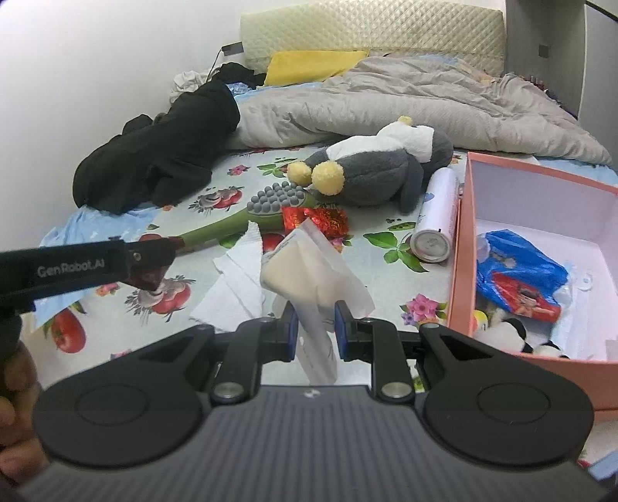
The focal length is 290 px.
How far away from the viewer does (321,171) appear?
40.4 cm

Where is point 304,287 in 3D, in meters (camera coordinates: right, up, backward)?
(-0.005, -0.025, -0.144)

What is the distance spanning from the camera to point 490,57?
1.354m

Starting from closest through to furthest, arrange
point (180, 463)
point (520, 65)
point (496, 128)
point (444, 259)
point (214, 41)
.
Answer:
point (180, 463)
point (444, 259)
point (496, 128)
point (520, 65)
point (214, 41)

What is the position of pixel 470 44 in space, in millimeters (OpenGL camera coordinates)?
(1022, 1275, -1342)

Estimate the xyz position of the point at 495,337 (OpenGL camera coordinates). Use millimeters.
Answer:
(175, -95, -224)

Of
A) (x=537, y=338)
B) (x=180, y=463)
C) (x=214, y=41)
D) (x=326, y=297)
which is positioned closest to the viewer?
(x=180, y=463)

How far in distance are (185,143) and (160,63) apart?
1.443 m

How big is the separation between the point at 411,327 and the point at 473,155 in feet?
0.904

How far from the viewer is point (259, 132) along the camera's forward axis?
2.454 ft

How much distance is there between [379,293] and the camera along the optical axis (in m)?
0.355

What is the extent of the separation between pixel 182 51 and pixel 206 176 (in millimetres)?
1678

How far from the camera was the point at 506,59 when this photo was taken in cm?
133.6

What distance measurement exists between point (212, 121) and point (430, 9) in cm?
166.9

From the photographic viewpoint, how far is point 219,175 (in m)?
0.673

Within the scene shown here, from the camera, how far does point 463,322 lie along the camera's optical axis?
195 millimetres

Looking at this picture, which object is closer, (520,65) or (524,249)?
(524,249)

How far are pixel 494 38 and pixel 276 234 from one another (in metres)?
1.991

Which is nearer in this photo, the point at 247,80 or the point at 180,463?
the point at 180,463

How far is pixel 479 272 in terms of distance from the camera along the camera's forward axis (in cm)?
29.8

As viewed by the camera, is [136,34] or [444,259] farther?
[136,34]

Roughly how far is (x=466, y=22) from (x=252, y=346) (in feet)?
6.921

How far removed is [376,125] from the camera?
0.654 meters
